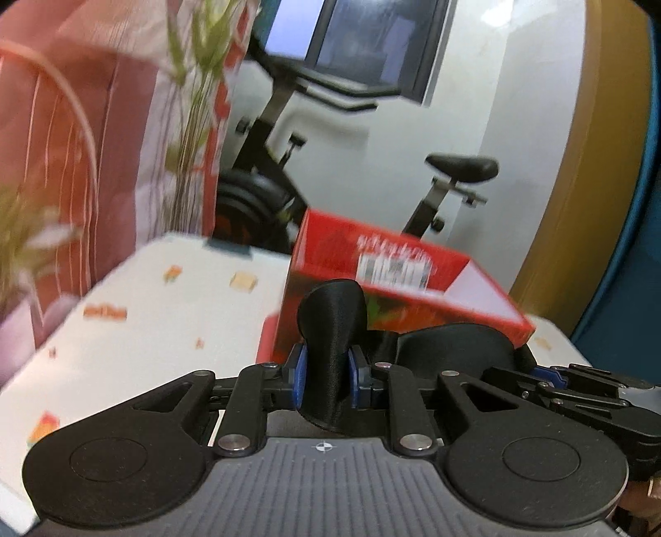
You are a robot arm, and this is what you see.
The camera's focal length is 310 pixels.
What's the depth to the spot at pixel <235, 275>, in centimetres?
Depth: 49.9 centimetres.
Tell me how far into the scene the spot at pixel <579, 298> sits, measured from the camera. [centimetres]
That's 72.3 centimetres.
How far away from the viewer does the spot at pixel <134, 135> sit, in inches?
13.9 inches, roughly.
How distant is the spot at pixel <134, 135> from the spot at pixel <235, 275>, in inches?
The distance is about 11.1 inches.
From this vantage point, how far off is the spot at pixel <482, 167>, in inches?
32.0 inches or so.
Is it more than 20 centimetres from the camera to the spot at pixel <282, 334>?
Yes.
